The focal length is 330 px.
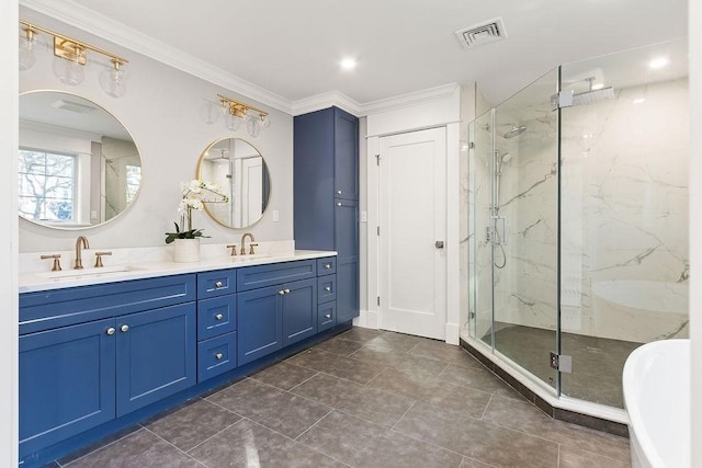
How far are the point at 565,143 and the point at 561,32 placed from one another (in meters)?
0.98

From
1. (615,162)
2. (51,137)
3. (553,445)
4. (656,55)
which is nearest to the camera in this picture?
(553,445)

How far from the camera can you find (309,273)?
311 centimetres

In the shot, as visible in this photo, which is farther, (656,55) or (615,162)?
(615,162)

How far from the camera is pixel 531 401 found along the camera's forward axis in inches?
83.1

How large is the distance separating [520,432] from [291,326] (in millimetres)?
1826

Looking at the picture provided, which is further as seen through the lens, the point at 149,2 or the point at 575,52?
the point at 575,52

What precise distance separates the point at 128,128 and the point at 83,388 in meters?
1.68

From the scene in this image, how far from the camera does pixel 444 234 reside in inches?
129

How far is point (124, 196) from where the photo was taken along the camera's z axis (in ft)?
7.52

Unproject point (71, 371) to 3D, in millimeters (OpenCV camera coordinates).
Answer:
(-1371, 673, 1608)

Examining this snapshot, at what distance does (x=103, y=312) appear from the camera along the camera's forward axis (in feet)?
5.65

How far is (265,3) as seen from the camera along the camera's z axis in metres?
2.00

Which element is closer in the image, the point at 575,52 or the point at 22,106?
the point at 22,106

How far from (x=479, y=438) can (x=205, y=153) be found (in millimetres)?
2840

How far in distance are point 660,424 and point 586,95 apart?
2345mm

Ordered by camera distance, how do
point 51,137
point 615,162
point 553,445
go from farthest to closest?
point 615,162 → point 51,137 → point 553,445

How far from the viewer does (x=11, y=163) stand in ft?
3.51

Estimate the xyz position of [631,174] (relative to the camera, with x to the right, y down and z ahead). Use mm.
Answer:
(2452, -518, 2865)

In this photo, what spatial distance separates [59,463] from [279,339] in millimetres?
1428

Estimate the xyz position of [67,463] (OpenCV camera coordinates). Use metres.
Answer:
(-1.37, 1.11, 1.58)

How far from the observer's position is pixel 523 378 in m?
2.25

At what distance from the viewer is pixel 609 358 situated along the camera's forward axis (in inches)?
103
